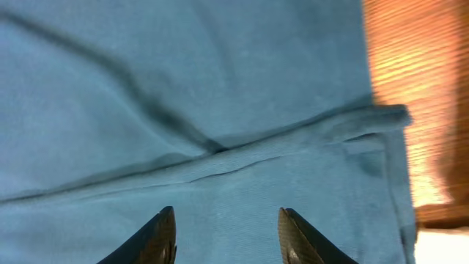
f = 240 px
How far forward along the tool axis does the shirt at (219,158) sit relative to the gripper's fingertips?
[A] 98 millimeters
[B] 169 millimeters
[C] 293 millimeters
[A]
Which side of the fingers is the shirt at (219,158) on, and how far over?
Left: 11 millimeters.
